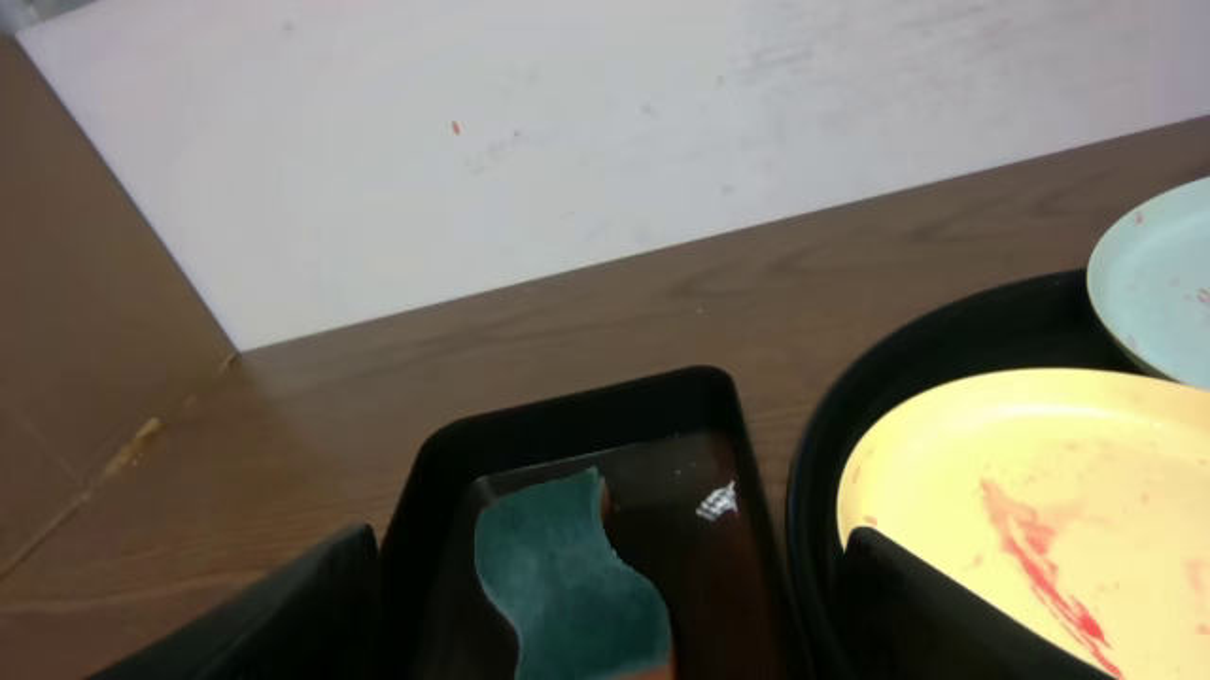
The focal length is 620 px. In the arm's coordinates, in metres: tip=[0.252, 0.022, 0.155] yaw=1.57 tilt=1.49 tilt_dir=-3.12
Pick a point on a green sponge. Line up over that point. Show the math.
Green sponge: pixel (581, 607)
Where the gripper would land: below the picture
Gap right in the picture ≈ -0.051 m
Gap up in the picture ≈ 0.099 m
Picture right, in the arm's axes = (cos(yaw), sin(yaw)) = (cos(1.57), sin(1.57)) = (0.001, 1.000)
Picture up, in the arm's axes = (-sin(yaw), cos(yaw)) = (-1.000, 0.001)
Move = gap right × picture right + gap up × picture up = -0.051 × (0.001, 1.000) + 0.099 × (-1.000, 0.001) = (-0.099, -0.051) m
New position = tip + move = (0.252, 0.022) + (-0.099, -0.051) = (0.153, -0.029) m
Distance to move = √((-0.099)² + (-0.051)²) = 0.111 m
Already lined up (within 0.02 m)? 0.111 ≥ 0.02, so no
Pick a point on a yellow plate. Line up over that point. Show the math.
Yellow plate: pixel (1027, 473)
Where the gripper would land: below the picture
Gap right in the picture ≈ 0.151 m
Gap up in the picture ≈ 0.143 m
Picture right, in the arm's axes = (cos(yaw), sin(yaw)) = (cos(1.57), sin(1.57)) = (0.001, 1.000)
Picture up, in the arm's axes = (-sin(yaw), cos(yaw)) = (-1.000, 0.001)
Move = gap right × picture right + gap up × picture up = 0.151 × (0.001, 1.000) + 0.143 × (-1.000, 0.001) = (-0.143, 0.151) m
New position = tip + move = (0.252, 0.022) + (-0.143, 0.151) = (0.109, 0.173) m
Distance to move = √((-0.143)² + 0.151²) = 0.208 m
Already lined up (within 0.02 m)? 0.208 ≥ 0.02, so no
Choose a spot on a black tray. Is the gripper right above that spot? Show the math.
Black tray: pixel (1018, 327)
Where the gripper would land: below the picture
Gap right in the picture ≈ 0.202 m
Gap up in the picture ≈ 0.247 m
Picture right, in the arm's axes = (cos(yaw), sin(yaw)) = (cos(1.57), sin(1.57)) = (0.001, 1.000)
Picture up, in the arm's axes = (-sin(yaw), cos(yaw)) = (-1.000, 0.001)
Move = gap right × picture right + gap up × picture up = 0.202 × (0.001, 1.000) + 0.247 × (-1.000, 0.001) = (-0.247, 0.202) m
New position = tip + move = (0.252, 0.022) + (-0.247, 0.202) = (0.005, 0.224) m
Distance to move = √((-0.247)² + 0.202²) = 0.319 m
Lined up (within 0.02 m)? 0.319 ≥ 0.02, so no
